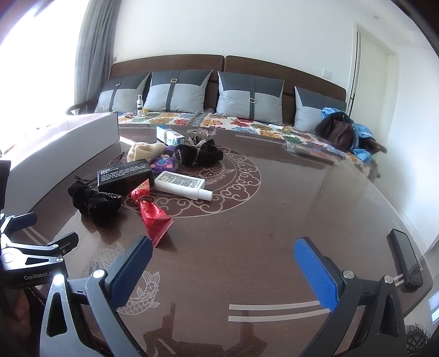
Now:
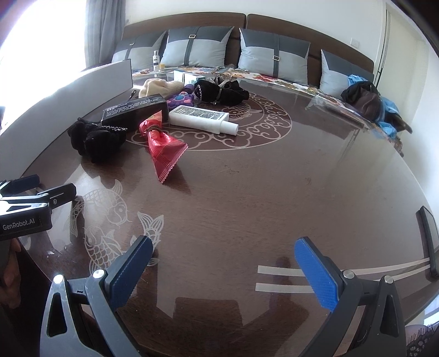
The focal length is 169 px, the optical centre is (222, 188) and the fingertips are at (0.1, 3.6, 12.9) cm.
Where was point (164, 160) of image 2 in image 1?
[155, 229]
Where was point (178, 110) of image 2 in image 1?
[162, 177]
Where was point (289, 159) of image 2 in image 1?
[256, 218]
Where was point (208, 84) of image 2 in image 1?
[187, 149]
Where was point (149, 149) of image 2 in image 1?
[142, 217]
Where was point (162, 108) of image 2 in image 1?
[148, 176]
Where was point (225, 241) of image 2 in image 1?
[205, 289]
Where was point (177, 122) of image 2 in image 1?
[161, 188]
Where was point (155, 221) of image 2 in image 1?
[153, 276]
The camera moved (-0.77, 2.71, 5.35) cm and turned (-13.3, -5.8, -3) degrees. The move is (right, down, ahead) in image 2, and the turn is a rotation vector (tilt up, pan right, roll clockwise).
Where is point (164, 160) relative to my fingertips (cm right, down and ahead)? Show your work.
Match in image 1: (155, 229)
Lens distortion: too large to triangulate
Depth by eye ≈ 15.2 cm
Right of the camera ≈ -5.5 cm
Down from the camera ≈ -2.7 cm
Offset = (right, down, depth) − fingertips = (-5.5, -2.7, 15.2) − (0.1, 3.6, 12.9) = (-5.6, -6.3, 2.3) cm
Between the fingers? no
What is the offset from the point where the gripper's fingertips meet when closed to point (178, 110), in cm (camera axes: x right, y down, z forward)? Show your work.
Match in image 1: (162, 177)
Lens distortion: too large to triangulate
Depth by eye ≈ 23.1 cm
Right of the camera ≈ -6.6 cm
Down from the camera ≈ -11.7 cm
Offset = (right, down, depth) − fingertips = (-6.6, -11.7, 23.1) − (0.1, 3.6, 12.9) = (-6.7, -15.3, 10.2) cm
Between the fingers? no
